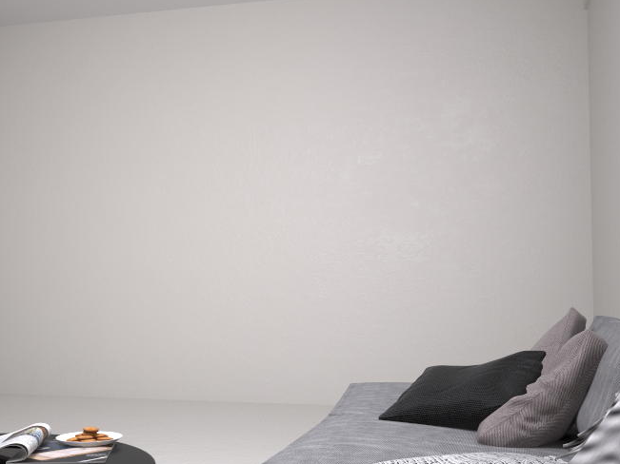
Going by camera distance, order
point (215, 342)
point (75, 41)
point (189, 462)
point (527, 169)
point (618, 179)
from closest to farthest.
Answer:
point (189, 462) < point (618, 179) < point (527, 169) < point (215, 342) < point (75, 41)

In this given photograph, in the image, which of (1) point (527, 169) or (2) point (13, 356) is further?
(2) point (13, 356)

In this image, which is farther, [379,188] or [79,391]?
[79,391]

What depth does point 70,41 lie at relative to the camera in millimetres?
7205

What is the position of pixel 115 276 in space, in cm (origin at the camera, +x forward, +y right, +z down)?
(695, -161, 37)

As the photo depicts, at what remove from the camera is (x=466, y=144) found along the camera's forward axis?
637 centimetres

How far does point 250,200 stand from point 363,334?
1.39 meters

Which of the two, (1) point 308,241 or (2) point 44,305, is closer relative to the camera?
(1) point 308,241

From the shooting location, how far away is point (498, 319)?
6.22m

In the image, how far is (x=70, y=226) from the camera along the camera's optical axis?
7.08 meters

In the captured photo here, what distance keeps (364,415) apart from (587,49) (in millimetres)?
4482

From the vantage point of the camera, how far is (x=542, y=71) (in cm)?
628

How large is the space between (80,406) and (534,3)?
453 cm

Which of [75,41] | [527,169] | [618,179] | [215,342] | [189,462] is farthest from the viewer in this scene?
[75,41]

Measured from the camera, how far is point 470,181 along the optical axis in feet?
20.8

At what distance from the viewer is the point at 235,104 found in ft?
22.4

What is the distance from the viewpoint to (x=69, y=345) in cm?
699

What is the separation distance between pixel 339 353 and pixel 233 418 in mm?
1123

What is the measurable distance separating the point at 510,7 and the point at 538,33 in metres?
0.30

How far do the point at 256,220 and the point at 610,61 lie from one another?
9.60 ft

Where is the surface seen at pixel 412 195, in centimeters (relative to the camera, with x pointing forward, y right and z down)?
(643, 78, -28)

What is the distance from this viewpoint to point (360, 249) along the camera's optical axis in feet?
21.3

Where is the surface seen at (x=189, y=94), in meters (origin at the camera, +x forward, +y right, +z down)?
(6.91, -0.99, -1.13)
